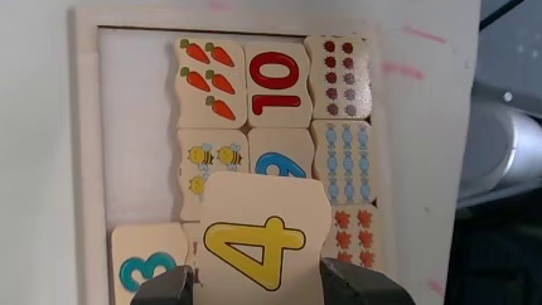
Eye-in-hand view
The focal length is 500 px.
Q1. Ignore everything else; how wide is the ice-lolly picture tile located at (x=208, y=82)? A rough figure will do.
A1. 1 in

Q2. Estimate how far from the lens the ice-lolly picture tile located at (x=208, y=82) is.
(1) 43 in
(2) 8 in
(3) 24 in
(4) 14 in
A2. (2)

